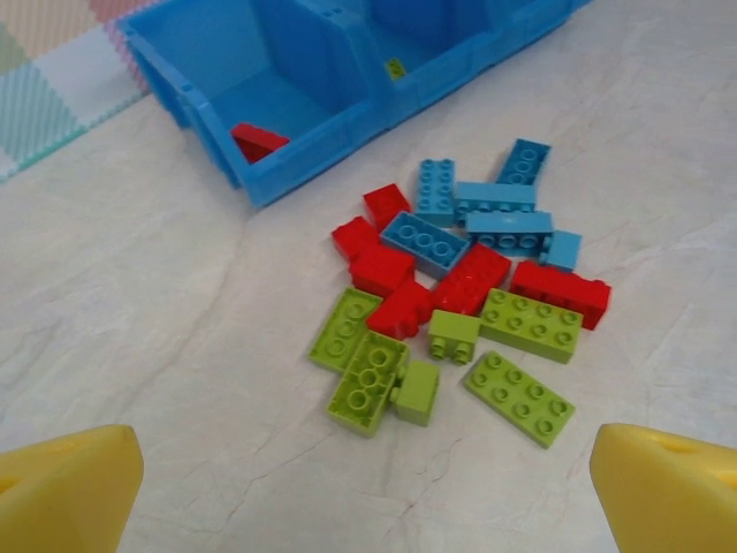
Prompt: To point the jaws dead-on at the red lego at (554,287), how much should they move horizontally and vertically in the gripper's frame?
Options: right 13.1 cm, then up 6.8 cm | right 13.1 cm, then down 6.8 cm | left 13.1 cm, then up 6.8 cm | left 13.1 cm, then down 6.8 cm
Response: right 13.1 cm, then down 6.8 cm

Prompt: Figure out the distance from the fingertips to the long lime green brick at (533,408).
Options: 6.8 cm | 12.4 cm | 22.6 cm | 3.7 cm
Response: 22.6 cm

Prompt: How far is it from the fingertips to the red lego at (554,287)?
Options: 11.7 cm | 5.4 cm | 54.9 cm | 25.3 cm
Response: 25.3 cm

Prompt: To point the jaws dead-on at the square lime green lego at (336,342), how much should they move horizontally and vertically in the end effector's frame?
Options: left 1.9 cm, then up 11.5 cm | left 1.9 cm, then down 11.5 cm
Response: left 1.9 cm, then down 11.5 cm

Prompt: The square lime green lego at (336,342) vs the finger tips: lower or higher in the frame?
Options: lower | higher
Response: higher

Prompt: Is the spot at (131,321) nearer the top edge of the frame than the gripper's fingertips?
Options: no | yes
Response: yes

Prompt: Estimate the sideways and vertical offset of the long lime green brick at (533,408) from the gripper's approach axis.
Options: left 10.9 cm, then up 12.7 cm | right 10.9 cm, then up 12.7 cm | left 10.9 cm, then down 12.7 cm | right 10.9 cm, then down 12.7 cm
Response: right 10.9 cm, then down 12.7 cm

